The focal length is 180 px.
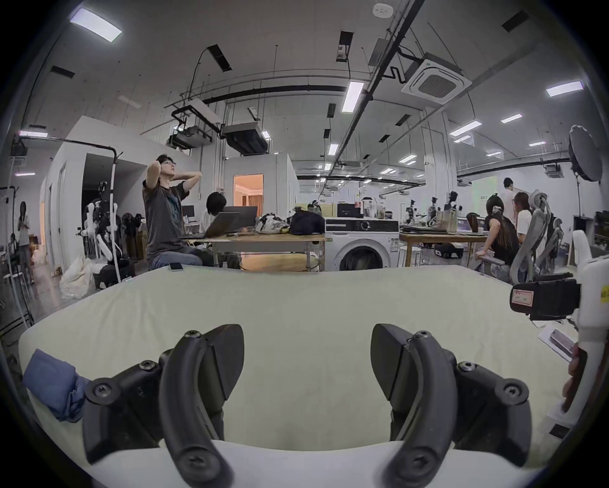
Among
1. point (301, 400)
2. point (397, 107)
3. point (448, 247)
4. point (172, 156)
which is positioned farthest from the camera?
point (397, 107)

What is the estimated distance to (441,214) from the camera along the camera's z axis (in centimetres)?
135.1

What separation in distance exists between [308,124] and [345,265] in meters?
7.832

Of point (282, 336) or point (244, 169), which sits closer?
point (282, 336)

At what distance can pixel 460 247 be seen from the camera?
315.6cm

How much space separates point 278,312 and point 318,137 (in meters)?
8.763

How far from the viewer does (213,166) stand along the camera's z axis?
516.9 cm

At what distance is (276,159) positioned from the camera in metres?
5.854

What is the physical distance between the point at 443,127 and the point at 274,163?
658.5 cm

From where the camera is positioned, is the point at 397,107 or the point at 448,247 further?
the point at 397,107

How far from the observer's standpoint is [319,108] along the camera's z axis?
573.6cm

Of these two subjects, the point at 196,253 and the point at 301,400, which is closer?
the point at 301,400

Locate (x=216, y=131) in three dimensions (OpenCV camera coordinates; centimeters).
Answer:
(-272.8, -352.3, 447.3)

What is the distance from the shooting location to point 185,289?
2.096 feet

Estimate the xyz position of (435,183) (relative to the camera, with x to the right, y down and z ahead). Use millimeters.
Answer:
(4599, -2138, 5017)

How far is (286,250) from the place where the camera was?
1260 mm

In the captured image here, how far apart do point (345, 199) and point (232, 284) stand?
7.784 meters

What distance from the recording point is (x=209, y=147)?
5.025m

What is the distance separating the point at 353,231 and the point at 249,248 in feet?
2.468

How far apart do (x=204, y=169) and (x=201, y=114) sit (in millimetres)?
2162

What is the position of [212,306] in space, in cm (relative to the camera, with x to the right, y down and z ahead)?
(-30.6, 20.7, 53.1)

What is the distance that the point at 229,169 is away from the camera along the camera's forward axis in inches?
227.44

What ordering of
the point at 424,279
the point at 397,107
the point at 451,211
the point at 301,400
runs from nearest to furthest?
the point at 301,400
the point at 424,279
the point at 451,211
the point at 397,107
